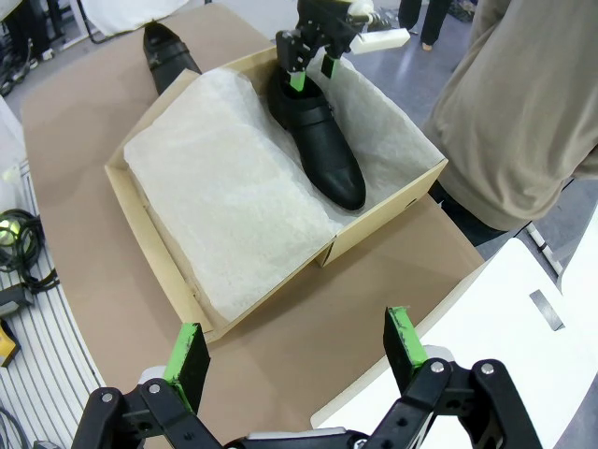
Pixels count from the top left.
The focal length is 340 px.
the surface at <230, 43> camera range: 69 cm.
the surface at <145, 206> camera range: 50 cm.
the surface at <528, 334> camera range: 36 cm.
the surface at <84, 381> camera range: 50 cm.
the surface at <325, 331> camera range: 45 cm.
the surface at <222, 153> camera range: 44 cm.
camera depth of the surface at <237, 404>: 40 cm.
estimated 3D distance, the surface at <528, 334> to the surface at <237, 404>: 39 cm.
